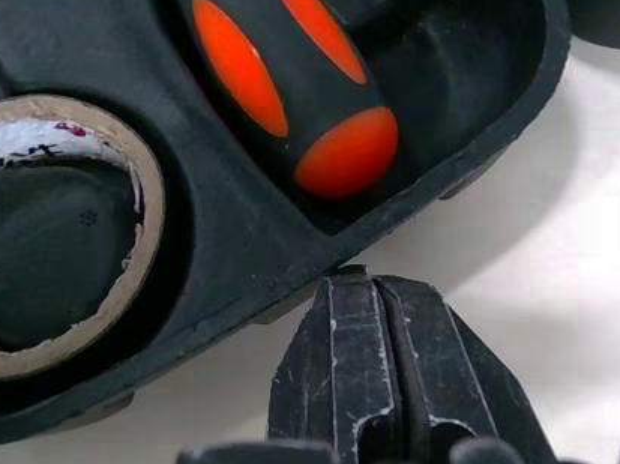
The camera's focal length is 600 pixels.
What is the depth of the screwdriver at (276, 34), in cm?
13.1
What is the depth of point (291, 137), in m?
0.120
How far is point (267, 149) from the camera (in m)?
0.123
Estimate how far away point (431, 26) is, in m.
0.145
